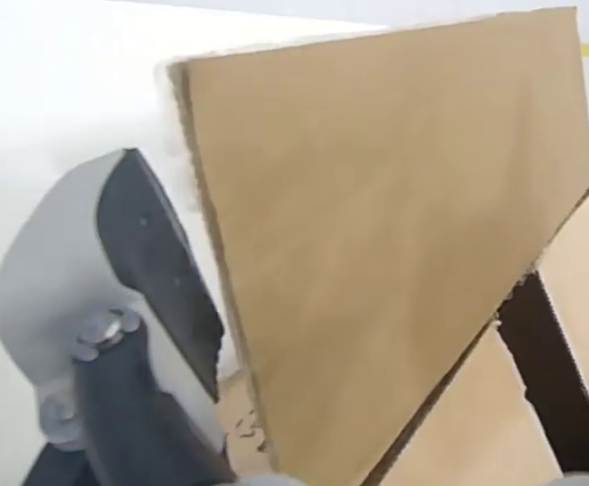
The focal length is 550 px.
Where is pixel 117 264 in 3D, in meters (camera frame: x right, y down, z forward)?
(-0.027, 0.003, 0.094)

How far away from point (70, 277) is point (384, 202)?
8.4cm

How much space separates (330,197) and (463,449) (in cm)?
10.5

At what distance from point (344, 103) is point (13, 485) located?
0.22 m

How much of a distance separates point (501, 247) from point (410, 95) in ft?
0.30

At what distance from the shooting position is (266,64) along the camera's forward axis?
0.12m

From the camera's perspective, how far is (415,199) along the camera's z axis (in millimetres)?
161

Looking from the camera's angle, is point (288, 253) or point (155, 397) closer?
point (155, 397)

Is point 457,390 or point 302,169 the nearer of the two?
point 302,169

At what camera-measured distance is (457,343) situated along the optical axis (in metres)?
0.19

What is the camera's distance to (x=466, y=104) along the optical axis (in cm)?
18.4

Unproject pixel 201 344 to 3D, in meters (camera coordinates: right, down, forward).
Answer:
(-0.017, 0.019, 0.113)

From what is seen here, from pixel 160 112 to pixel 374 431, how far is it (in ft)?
0.79

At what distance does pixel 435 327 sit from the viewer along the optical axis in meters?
0.18

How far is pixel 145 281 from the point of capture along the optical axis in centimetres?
10.1

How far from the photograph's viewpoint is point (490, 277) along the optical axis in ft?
0.68

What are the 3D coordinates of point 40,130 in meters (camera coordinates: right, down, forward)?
(-0.122, -0.056, 0.289)

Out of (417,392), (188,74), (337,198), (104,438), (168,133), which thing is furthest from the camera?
(168,133)

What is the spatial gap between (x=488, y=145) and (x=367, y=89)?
0.08 metres

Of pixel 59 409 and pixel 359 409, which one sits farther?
pixel 359 409

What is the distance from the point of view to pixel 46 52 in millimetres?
298

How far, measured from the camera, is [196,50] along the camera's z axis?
0.36m

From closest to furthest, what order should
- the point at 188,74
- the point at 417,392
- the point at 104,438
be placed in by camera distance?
the point at 104,438, the point at 188,74, the point at 417,392
